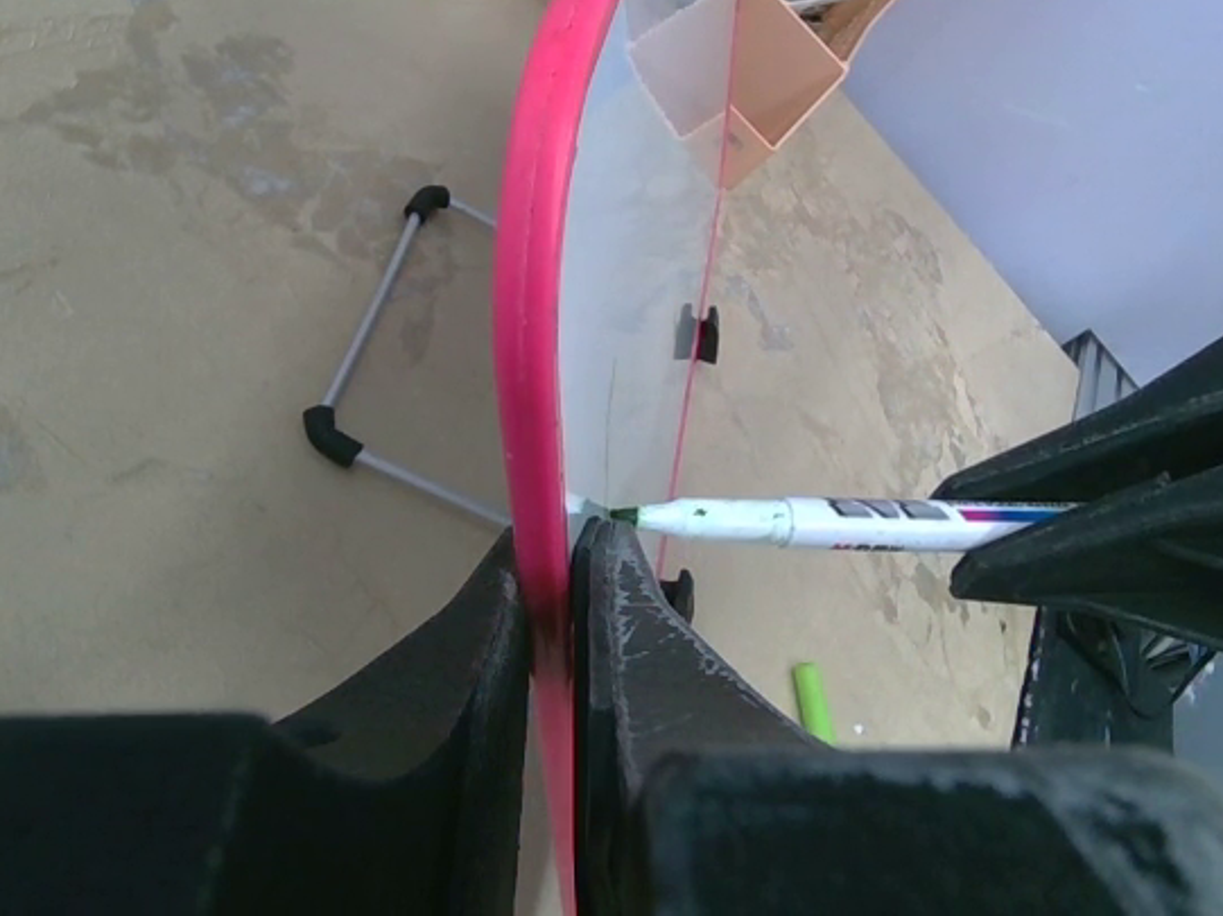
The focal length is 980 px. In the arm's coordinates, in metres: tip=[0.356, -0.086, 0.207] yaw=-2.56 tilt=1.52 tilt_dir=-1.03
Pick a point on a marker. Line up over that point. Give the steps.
Marker: at (787, 521)
Spot straight below the gripper: (203, 824)
Offset right in the image ~ 0.046 m
Offset up in the image ~ 0.020 m
Image right, in the arm's axes = (cos(yaw), sin(yaw)) = (cos(-2.56), sin(-2.56)) = (-0.836, -0.549)
Image up, in the arm's axes = (-sin(yaw), cos(yaw)) = (0.549, -0.836)
Move = offset right * image right + offset up * image up = 0.046 * (-0.836, -0.549) + 0.020 * (0.549, -0.836) = (-0.027, -0.042) m
New position = tip + move = (0.356, -0.086) + (-0.027, -0.042) = (0.329, -0.128) m
Length of the move = sqrt((-0.027)**2 + (-0.042)**2) = 0.050 m
Lined up before the move (within 0.02 m)? 0.050 >= 0.02, so no
